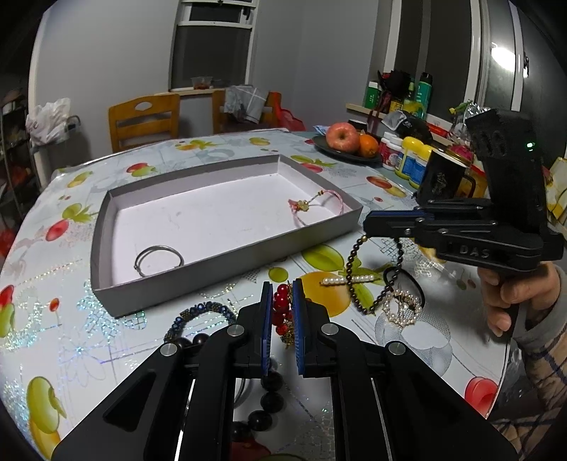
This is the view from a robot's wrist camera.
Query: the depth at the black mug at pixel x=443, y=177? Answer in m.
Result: 0.321
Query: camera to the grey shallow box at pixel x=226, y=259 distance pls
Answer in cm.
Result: 17.1
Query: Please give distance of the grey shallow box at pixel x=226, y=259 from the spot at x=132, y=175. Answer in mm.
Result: 342
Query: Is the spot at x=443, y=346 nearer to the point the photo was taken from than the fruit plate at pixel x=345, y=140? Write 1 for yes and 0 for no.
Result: 1
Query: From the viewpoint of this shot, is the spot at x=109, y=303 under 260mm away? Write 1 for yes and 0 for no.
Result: 1
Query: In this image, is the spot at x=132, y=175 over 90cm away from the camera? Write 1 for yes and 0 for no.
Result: 0
